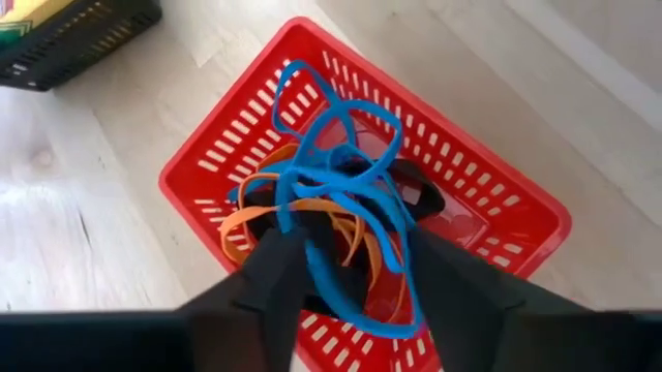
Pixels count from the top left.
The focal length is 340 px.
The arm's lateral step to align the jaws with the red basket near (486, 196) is 6.4 cm to the right.
